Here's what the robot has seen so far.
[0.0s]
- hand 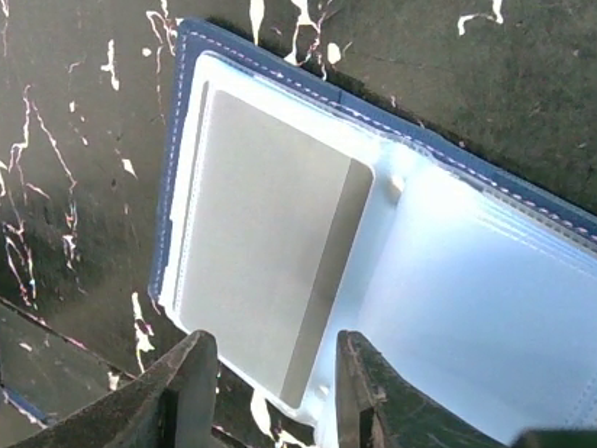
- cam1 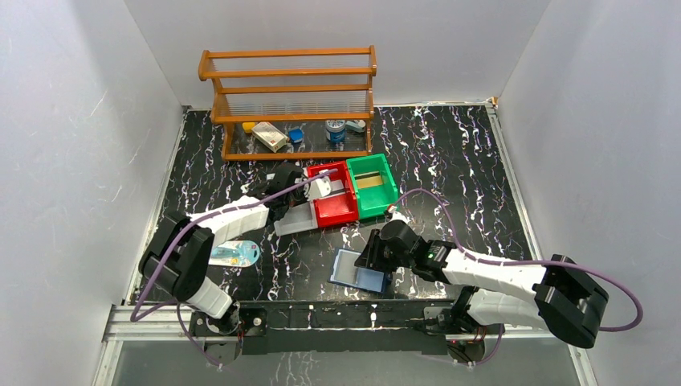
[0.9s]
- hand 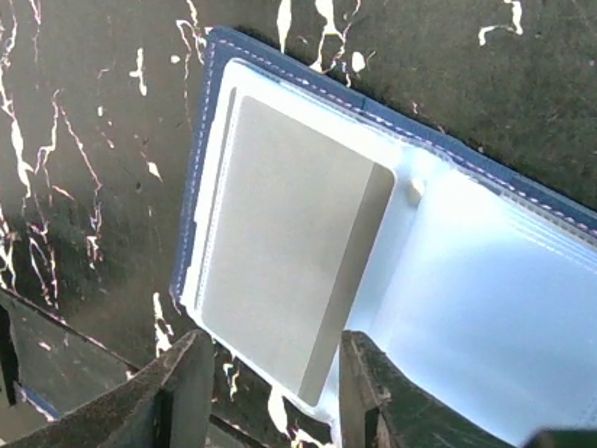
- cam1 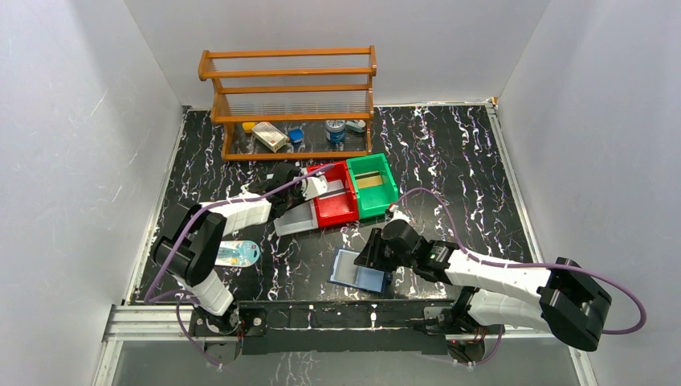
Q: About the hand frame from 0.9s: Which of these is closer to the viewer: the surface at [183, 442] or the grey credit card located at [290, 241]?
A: The surface at [183, 442]
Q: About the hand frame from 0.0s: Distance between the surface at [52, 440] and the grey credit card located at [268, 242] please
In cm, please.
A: About 10 centimeters
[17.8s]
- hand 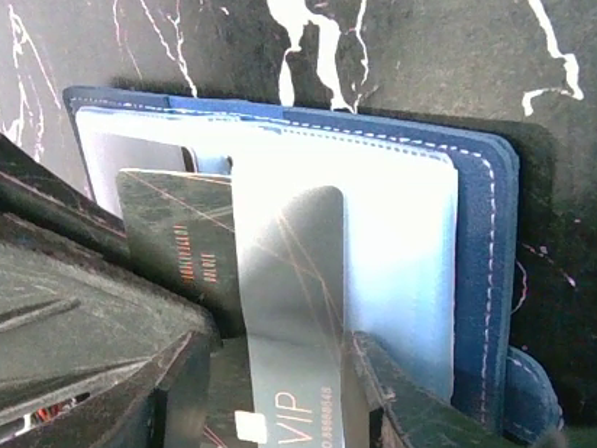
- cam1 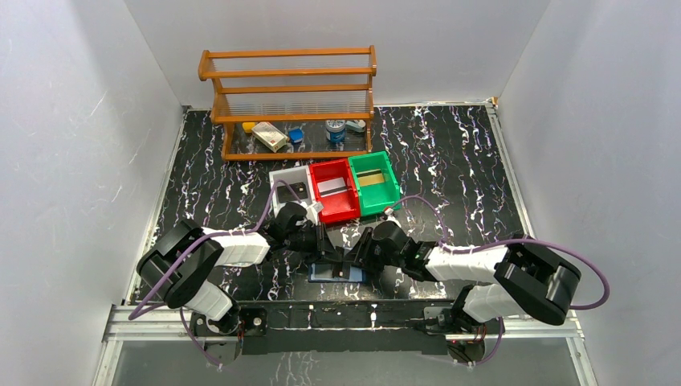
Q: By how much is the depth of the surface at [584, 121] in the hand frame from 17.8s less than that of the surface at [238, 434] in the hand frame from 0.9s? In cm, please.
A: 15 centimeters
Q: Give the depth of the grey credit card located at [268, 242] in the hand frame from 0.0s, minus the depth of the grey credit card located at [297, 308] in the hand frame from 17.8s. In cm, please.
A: 3 centimeters
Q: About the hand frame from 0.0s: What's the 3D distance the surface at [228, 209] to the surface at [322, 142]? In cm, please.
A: About 4 centimeters
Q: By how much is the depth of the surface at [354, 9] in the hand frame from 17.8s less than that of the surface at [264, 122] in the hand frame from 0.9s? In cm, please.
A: 5 centimeters
